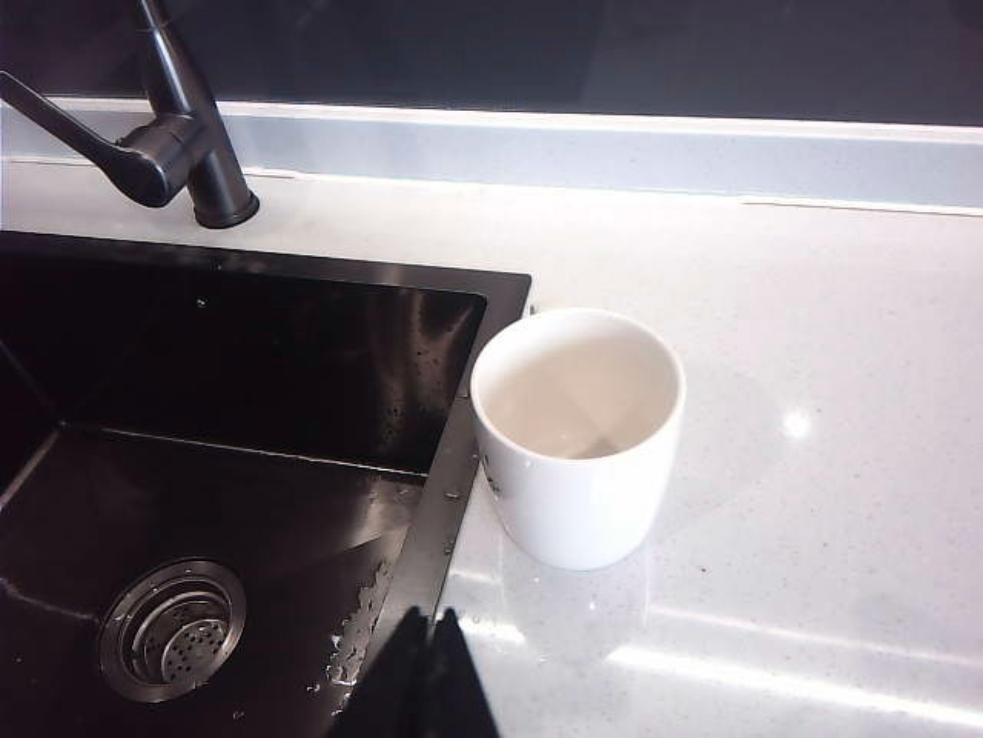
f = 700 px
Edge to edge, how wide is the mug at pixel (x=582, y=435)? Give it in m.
0.080 m
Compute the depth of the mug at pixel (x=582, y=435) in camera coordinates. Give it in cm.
36.0 cm
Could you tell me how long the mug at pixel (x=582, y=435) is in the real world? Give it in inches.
4.6 in
